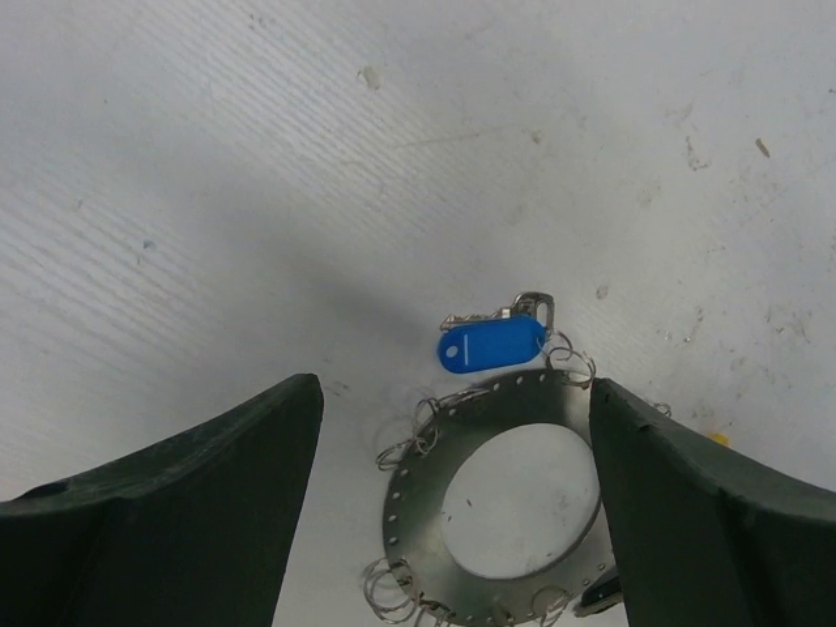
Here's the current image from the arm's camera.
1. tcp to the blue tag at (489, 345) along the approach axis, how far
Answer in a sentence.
The gripper's remaining advance to be level with the blue tag at (489, 345) is 2.6 inches.
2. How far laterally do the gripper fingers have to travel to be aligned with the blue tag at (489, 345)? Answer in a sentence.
I need to move sideways to line up with the blue tag at (489, 345), and the move is 0.5 inches right.
